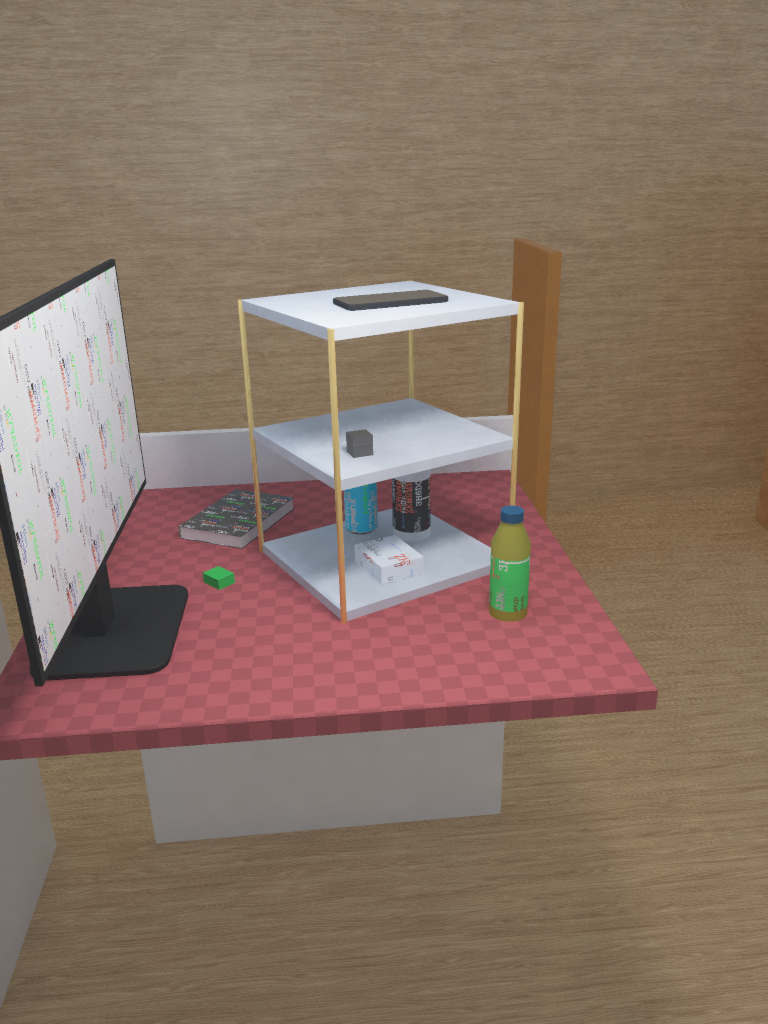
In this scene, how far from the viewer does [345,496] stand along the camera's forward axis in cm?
135.1

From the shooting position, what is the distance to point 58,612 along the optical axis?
35.07 inches

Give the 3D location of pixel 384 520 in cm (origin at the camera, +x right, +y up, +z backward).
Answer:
(0.1, -1.4, -141.6)

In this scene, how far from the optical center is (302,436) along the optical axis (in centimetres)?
123.0

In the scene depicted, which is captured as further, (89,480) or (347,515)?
(347,515)

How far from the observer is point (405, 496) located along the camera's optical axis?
51.57 inches

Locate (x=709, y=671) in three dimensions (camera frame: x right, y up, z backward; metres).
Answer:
(0.974, -0.477, -2.534)

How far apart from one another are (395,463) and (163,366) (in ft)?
7.53

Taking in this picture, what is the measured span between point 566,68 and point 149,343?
182.8 cm

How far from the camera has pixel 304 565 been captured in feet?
4.16

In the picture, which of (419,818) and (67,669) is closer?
(67,669)

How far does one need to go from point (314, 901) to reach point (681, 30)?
10.385 ft

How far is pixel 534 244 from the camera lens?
9.317ft

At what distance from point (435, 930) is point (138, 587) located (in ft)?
3.28

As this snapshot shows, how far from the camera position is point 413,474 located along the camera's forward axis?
4.246 ft

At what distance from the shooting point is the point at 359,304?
1093mm

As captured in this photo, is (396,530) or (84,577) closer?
(84,577)
